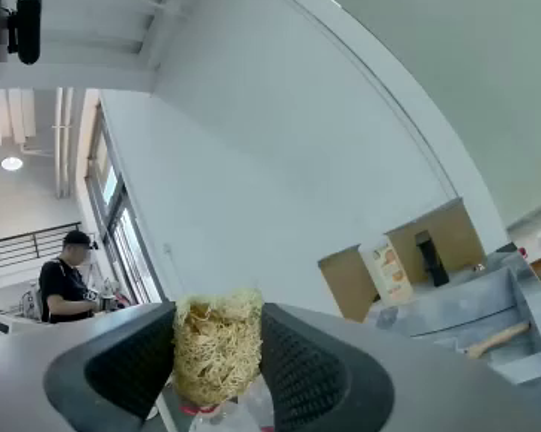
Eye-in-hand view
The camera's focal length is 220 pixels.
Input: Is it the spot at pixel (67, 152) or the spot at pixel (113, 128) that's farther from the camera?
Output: The spot at pixel (67, 152) lies farther out.
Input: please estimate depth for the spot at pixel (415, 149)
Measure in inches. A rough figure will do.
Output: Its depth is about 29 inches.
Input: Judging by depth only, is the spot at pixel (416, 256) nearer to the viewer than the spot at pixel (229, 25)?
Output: Yep
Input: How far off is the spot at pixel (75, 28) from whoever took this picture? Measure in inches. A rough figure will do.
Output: I'd say 35 inches.
